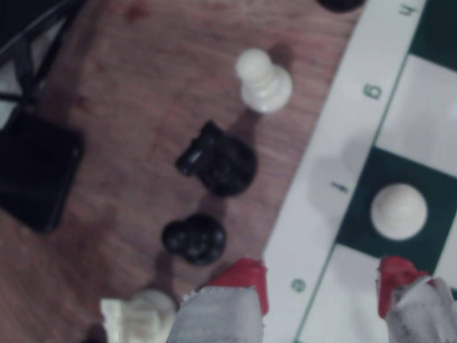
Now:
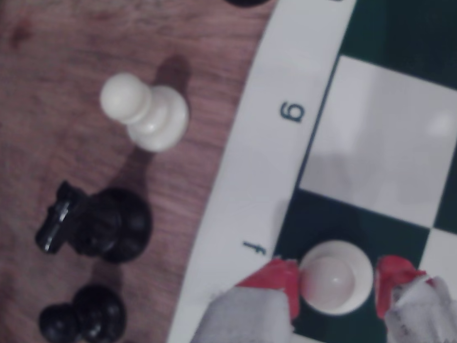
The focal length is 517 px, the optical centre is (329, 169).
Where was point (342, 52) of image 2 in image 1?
[410, 52]
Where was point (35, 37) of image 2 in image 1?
[151, 16]
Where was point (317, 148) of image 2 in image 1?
[390, 119]
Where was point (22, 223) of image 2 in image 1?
[133, 165]
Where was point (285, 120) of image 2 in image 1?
[366, 97]
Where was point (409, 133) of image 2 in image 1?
[455, 113]
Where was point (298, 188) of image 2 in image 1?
[374, 146]
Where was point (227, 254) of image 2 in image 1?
[317, 192]
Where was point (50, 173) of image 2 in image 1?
[166, 124]
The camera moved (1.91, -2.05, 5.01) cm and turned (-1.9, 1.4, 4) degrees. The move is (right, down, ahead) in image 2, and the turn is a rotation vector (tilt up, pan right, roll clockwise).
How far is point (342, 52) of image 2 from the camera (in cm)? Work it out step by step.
Same point in image 1: (410, 52)
Lens distortion: too large to triangulate
Estimated depth ≈ 14.1 cm
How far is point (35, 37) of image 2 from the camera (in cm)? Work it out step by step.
Same point in image 1: (151, 16)
Lens distortion: too large to triangulate
Estimated depth ≈ 15.2 cm
